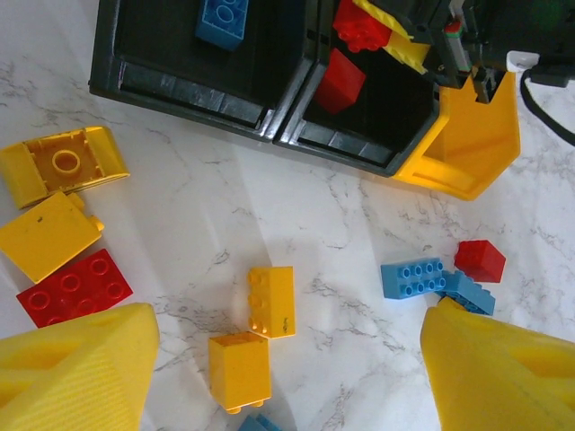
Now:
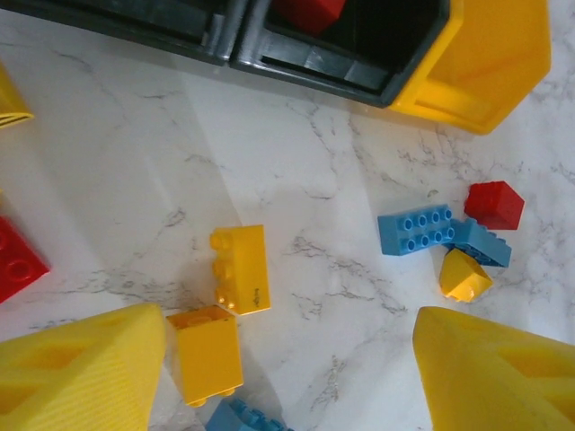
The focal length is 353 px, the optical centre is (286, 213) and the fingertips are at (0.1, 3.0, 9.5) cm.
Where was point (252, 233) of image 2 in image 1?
[284, 272]
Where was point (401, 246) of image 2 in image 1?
[400, 291]
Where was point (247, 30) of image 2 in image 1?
[289, 120]
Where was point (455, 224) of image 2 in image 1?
[445, 274]
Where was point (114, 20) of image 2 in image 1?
[196, 110]
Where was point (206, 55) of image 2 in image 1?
[256, 135]
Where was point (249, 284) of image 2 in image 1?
[280, 313]
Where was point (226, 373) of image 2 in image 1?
[258, 386]
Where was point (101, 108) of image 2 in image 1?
[174, 169]
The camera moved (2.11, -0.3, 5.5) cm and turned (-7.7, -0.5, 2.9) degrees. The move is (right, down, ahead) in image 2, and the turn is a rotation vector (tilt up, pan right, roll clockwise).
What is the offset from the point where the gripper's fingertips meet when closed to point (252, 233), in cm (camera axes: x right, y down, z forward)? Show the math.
Same point in image 1: (284, 272)
Lens distortion: small
Corrected for the turn = (284, 272) rotated by (7.7, 0.5, -2.9) degrees = (289, 224)
Shift in x = 289 − 252 = 37 px
Pixels from centre = 289 − 286 = 3 px
Depth = (focal length × move right − pixels from centre × move ahead) ÷ shift = (353 × 2.11 − 3 × 5.5) ÷ 37 = (744.83 − 16.5) ÷ 37 = 728.33 ÷ 37 = 19.7 cm
Right of the camera = (x − centre x) × depth ÷ focal length = (252 − 286) × 19.7 ÷ 353 = -1.9 cm
Down from the camera = (y − centre y) × depth ÷ focal length = (233 − 213) × 19.7 ÷ 353 = 1.1 cm
From the fingertips = (right, down, depth) − fingertips = (-1.9, 1.1, 19.7) − (0.1, 3.0, 9.5) = (-2.0, -1.9, 10.2) cm
Between the fingers? no
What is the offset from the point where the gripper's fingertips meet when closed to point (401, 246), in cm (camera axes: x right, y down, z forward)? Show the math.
Same point in image 1: (400, 291)
Lens distortion: small
Corrected for the turn = (400, 291) rotated by (7.7, 0.5, -2.9) degrees = (404, 237)
Shift in y = 237 − 246 = -9 px, too small to triangulate
Depth by eye ≈ 26.9 cm
Right of the camera = (x − centre x) × depth ÷ focal length = (401 − 286) × 26.9 ÷ 353 = 8.8 cm
Down from the camera = (y − centre y) × depth ÷ focal length = (246 − 213) × 26.9 ÷ 353 = 2.5 cm
From the fingertips = (right, down, depth) − fingertips = (8.8, 2.5, 26.9) − (0.1, 3.0, 9.5) = (8.7, -0.5, 17.4) cm
Between the fingers? no
